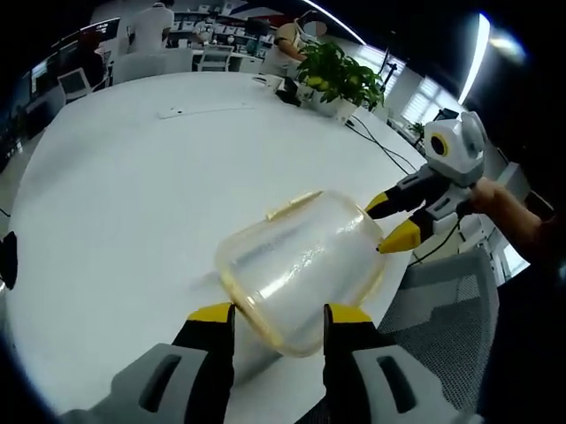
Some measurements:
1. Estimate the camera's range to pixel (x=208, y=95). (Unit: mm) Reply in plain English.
The camera is separated from pixel (x=208, y=95) by 474 mm.
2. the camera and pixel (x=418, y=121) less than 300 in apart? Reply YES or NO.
YES
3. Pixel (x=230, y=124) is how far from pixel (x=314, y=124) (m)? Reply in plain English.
The actual distance between pixel (x=314, y=124) and pixel (x=230, y=124) is close to 0.299 m.
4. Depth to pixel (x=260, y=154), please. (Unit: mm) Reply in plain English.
Relative to the camera, pixel (x=260, y=154) sits at a depth of 340 mm.
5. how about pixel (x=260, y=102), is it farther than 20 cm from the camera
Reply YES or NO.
YES
